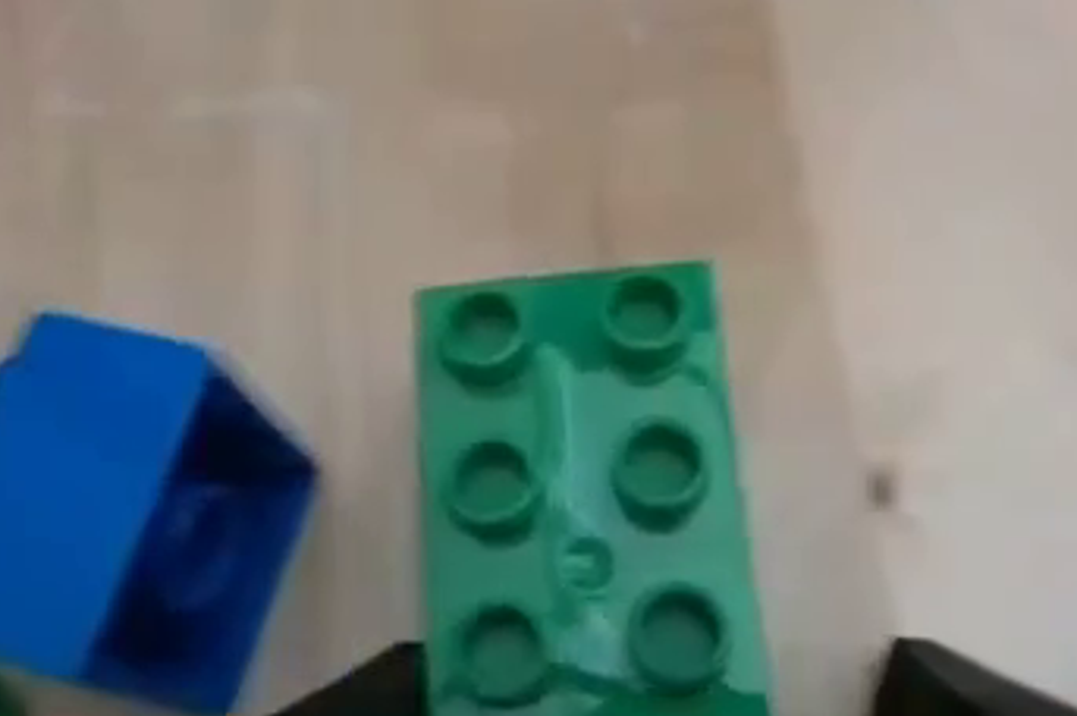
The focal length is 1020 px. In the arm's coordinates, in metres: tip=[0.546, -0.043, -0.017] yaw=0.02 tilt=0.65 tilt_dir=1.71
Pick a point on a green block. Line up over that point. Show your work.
Green block: pixel (595, 645)
Going straight down, the gripper lands at: (677, 676)
Gap right in the picture: about -0.006 m
Gap up in the picture: about -0.002 m
Picture right, in the arm's axes = (cos(yaw), sin(yaw)) = (cos(0.02), sin(0.02)) = (1.000, 0.020)
Picture up, in the arm's axes = (-sin(yaw), cos(yaw)) = (-0.020, 1.000)
Move = gap right * picture right + gap up * picture up = -0.006 * (1.000, 0.020) + (-0.002) * (-0.020, 1.000) = (-0.006, -0.002) m
Goal = tip + move = (0.546, -0.043) + (-0.006, -0.002) = (0.540, -0.045) m
Length of the move = sqrt((-0.006)^2 + (-0.002)^2) = 0.006 m
Already lined up (within 0.02 m)? 0.006 < 0.02, so yes
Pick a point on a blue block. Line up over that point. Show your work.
Blue block: pixel (108, 535)
Going straight down, the gripper lands at: (677, 676)
Gap right in the picture: about -0.041 m
Gap up in the picture: about 0.006 m
Picture right, in the arm's axes = (cos(yaw), sin(yaw)) = (cos(0.02), sin(0.02)) = (1.000, 0.020)
Picture up, in the arm's axes = (-sin(yaw), cos(yaw)) = (-0.020, 1.000)
Move = gap right * picture right + gap up * picture up = -0.041 * (1.000, 0.020) + 0.006 * (-0.020, 1.000) = (-0.041, 0.005) m
Goal = tip + move = (0.546, -0.043) + (-0.041, 0.005) = (0.505, -0.038) m
Length of the move = sqrt((-0.041)^2 + 0.005^2) = 0.041 m
Already lined up (within 0.02 m)? 0.041 >= 0.02, so no
